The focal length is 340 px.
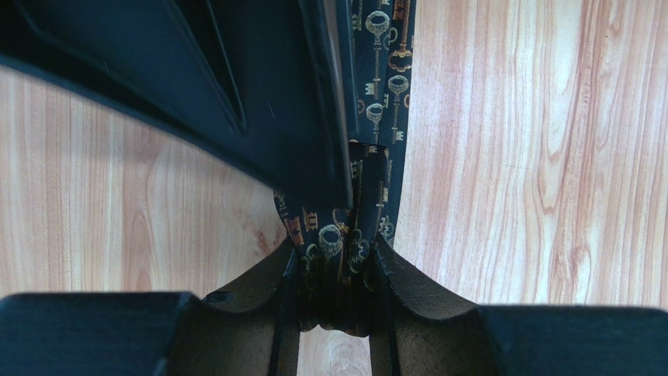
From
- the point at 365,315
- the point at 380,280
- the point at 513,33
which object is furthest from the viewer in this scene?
the point at 513,33

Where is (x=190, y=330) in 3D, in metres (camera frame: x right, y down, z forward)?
(-0.016, 0.015, 0.036)

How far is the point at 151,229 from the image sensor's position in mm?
159

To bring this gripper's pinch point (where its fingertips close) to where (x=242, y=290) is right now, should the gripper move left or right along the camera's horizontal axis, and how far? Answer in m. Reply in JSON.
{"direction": "left", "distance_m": 0.021}

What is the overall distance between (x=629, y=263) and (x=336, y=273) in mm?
144

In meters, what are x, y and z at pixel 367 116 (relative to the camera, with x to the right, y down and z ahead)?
(0.011, -0.029, 0.129)

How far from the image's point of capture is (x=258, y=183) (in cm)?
15.7

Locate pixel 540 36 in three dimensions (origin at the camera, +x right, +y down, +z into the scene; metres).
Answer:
(0.091, -0.069, 0.150)

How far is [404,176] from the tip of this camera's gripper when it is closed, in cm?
4.1

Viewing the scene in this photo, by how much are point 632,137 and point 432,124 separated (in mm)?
92

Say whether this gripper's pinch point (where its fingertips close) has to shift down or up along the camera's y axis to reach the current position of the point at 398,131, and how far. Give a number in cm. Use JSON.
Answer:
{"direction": "up", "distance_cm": 4.3}

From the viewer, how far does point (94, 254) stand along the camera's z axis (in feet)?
0.525

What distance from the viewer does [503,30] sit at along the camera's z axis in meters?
0.150

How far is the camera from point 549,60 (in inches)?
5.94

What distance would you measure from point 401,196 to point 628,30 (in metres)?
0.125

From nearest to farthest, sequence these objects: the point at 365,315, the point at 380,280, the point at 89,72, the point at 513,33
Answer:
1. the point at 89,72
2. the point at 380,280
3. the point at 365,315
4. the point at 513,33

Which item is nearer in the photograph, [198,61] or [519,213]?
[198,61]

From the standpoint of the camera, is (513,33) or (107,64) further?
(513,33)

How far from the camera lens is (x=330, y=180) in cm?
8.8

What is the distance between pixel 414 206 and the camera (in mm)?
157

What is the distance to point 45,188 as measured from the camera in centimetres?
15.7

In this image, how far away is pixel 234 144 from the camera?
0.264 feet

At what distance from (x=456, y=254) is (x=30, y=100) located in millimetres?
210

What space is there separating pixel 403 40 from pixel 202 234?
122mm

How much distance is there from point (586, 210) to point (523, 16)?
0.093 metres

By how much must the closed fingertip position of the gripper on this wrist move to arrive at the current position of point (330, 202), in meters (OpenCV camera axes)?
(-0.001, -0.016, -0.057)
